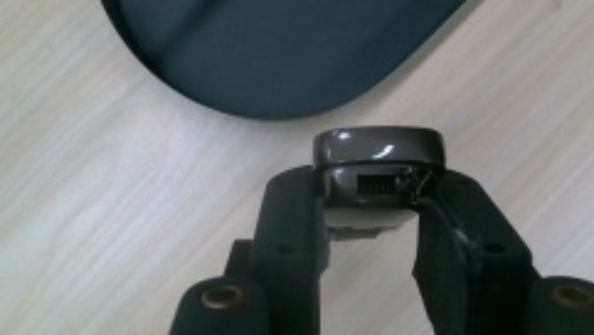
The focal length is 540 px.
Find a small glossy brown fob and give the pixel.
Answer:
(378,149)

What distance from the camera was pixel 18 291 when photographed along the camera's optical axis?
0.846ft

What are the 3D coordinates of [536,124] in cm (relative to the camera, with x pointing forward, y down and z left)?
(25.7, -2.1, -11.7)

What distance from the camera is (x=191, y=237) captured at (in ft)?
0.846

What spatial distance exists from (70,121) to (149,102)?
0.038 m

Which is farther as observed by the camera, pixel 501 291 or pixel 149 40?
pixel 149 40

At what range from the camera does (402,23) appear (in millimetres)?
255

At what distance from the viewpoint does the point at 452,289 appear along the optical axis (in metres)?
0.083

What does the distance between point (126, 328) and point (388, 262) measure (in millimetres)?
130

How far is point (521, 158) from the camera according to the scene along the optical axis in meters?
0.258

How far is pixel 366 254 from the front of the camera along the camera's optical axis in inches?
10.19

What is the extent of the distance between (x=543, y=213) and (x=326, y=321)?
0.392 ft

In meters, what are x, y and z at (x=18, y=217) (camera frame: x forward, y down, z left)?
(0.257, 0.024, 0.131)

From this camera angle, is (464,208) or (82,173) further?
(82,173)

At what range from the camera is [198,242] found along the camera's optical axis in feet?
0.847

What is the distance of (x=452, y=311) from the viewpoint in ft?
0.273

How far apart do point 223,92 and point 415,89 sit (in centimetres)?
9.2
